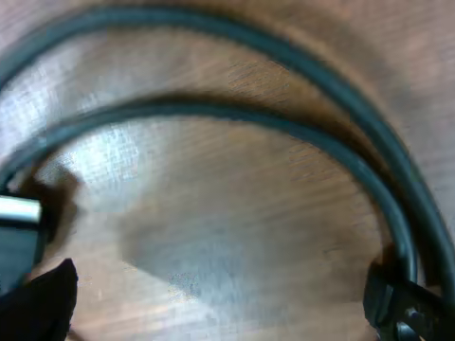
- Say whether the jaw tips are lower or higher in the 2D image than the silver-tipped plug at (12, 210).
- lower
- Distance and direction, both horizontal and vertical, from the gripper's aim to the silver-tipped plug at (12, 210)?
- 6.9 centimeters to the left, then 1.8 centimeters up
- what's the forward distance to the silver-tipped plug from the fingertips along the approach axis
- 1.3 centimeters
